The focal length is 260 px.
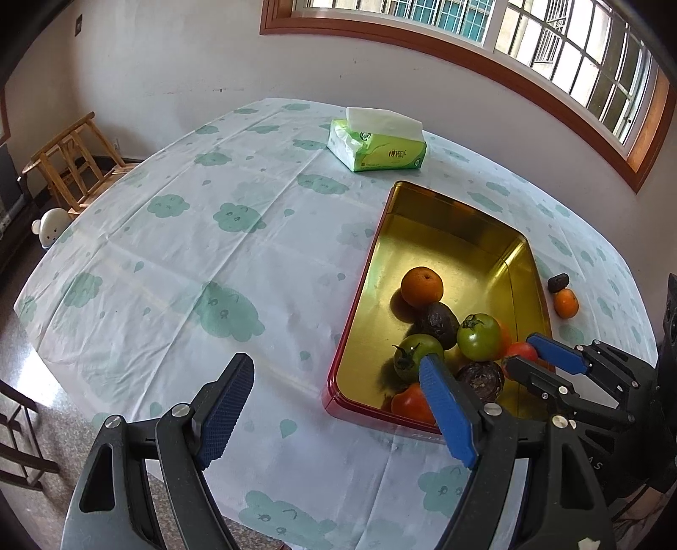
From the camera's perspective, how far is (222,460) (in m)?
0.13

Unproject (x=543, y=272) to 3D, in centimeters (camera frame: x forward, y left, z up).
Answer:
(29.7, -30.8, 2.2)

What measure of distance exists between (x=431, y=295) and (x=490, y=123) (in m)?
0.78

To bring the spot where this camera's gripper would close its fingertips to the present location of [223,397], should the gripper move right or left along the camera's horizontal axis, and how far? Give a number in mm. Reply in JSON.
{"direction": "left", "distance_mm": 40}

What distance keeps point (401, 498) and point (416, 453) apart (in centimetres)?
3.6

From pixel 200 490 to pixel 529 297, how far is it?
29.7 cm

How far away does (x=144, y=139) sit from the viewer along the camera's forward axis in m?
1.06

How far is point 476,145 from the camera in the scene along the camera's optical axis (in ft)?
2.23

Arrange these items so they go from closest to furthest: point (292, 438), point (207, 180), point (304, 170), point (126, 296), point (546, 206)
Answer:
point (292, 438) < point (126, 296) < point (207, 180) < point (304, 170) < point (546, 206)

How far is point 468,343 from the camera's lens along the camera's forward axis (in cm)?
16.9

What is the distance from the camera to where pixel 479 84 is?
524 millimetres

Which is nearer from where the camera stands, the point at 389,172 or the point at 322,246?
the point at 322,246

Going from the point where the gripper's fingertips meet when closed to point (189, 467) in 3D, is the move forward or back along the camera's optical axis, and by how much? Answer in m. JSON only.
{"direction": "back", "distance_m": 0.083}

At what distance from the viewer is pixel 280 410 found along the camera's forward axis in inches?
6.35

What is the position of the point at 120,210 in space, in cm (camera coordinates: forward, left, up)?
(25.1, 29.2, 10.4)

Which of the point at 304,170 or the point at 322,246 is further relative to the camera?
the point at 304,170

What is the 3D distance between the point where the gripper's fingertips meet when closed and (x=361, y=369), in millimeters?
64

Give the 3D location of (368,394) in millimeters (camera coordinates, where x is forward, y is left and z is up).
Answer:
(176, -23, -77)

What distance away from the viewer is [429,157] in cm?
44.1

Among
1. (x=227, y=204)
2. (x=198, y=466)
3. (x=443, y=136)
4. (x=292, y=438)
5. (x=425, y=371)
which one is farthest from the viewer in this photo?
(x=443, y=136)

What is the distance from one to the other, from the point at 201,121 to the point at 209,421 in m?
1.32

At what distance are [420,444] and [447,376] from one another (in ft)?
0.34

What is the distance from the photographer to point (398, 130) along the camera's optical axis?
0.33 metres

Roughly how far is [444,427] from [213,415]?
81mm

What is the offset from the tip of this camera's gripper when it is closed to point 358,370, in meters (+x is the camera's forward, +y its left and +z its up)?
(0.055, -0.016, -0.027)

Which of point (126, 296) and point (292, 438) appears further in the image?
point (126, 296)

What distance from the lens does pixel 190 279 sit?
0.689 ft
